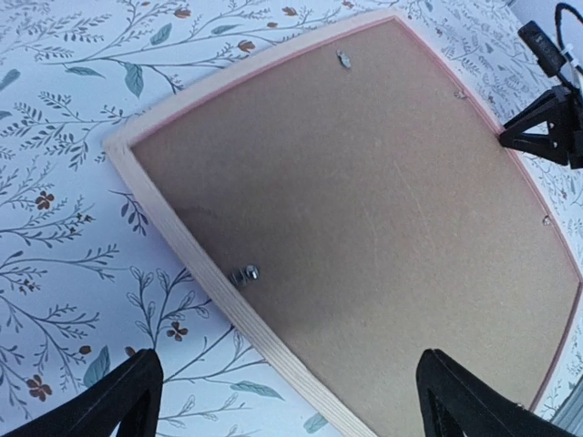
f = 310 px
need distance pixel column 334, row 76 to pixel column 544, row 152
(in cm) No need to be exact. Format: JSON

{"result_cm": 23}

How far is pixel column 287, row 365 to pixel column 347, row 227? (in cm) No need to be exact. Format: JSON

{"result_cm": 10}

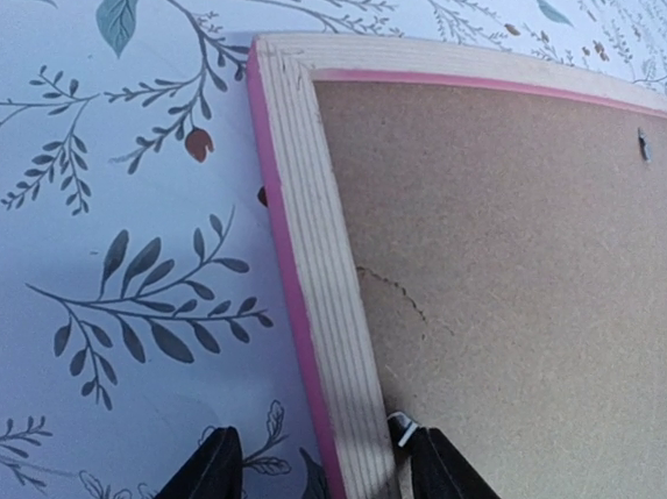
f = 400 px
need distance pixel column 142, row 232 to pixel column 498, row 357
(in cm) No need to be exact. Format: JSON

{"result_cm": 11}

How far is pixel column 611, row 140 to pixel column 112, row 123? (in cm) No need to be exact. Format: JSON

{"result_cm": 22}

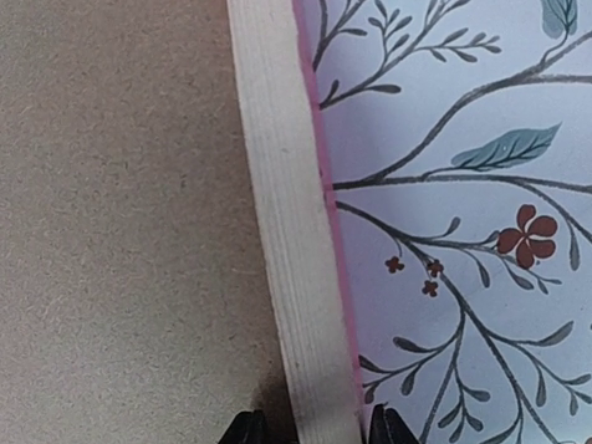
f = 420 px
need distance pixel column 470, row 64 to pixel column 338, row 423
(in cm) No need to be exact. Format: JSON

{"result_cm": 9}

How far is pixel column 316, row 172 to pixel column 291, row 248? (in cm) No need to be exact. Format: JSON

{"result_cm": 2}

